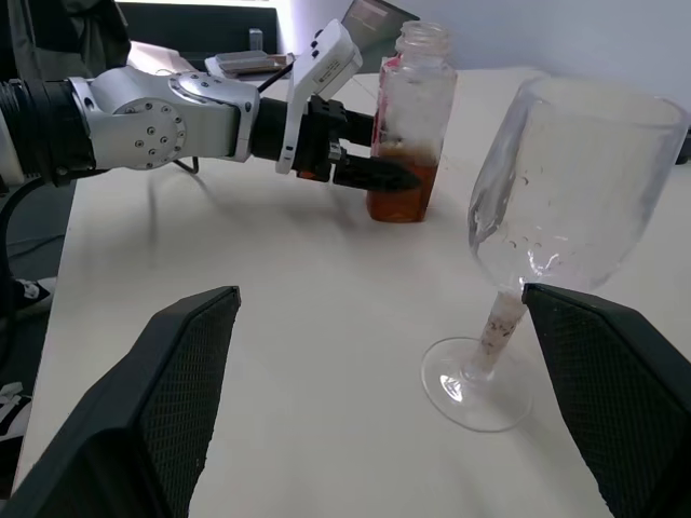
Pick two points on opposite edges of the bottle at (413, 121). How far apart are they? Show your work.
Real span ≈ 15.9 cm
Endpoints: (401, 222), (425, 23)
Span in pixels = √((425 − 401)² + (222 − 23)²) = 200 px
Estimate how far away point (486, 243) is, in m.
0.177
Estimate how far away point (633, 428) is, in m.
0.067
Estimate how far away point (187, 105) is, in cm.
29.5
